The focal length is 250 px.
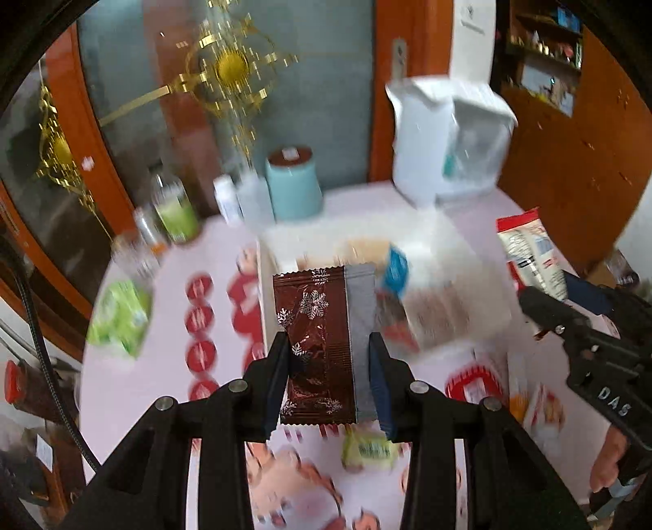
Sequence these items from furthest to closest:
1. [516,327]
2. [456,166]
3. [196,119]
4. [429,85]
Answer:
[456,166] > [196,119] > [516,327] > [429,85]

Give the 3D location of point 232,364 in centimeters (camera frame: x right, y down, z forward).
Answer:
(-13.3, 12.8, 33.4)

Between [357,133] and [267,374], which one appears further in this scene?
[357,133]

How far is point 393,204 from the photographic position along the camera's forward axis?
1.822 feet

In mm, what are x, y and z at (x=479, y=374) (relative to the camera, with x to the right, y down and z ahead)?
(232, 146, 305)

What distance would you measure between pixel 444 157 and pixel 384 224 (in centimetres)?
17.6

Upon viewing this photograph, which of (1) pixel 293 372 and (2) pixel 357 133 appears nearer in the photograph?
(1) pixel 293 372

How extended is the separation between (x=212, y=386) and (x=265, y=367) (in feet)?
0.948

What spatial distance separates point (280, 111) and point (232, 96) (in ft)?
0.363

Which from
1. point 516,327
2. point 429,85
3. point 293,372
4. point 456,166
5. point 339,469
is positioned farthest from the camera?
point 456,166

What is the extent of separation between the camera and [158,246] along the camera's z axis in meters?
0.464

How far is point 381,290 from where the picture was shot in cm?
35.4

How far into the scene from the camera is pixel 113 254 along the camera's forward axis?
0.411 m

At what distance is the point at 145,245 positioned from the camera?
44.6cm

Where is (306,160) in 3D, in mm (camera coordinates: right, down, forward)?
(-33, -219, 438)

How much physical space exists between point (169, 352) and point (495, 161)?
773mm

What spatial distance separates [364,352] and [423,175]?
0.455 m

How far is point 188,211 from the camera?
1.476 ft

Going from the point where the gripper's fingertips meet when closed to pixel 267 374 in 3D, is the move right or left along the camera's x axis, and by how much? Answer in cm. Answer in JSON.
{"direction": "left", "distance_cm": 2.0}

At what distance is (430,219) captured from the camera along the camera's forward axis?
0.422 metres

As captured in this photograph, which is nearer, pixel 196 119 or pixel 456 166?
pixel 196 119

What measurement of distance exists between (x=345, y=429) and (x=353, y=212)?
42.6 cm

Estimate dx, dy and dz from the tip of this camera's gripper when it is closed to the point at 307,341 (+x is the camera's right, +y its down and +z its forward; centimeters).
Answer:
(-0.8, -0.4, -1.3)

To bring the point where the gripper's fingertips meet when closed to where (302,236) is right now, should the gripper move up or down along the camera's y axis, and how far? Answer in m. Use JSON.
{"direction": "up", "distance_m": 0.100}

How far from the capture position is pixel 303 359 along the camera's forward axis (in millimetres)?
115

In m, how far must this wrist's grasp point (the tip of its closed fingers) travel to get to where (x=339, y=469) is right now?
0.232

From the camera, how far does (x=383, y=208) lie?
543 millimetres
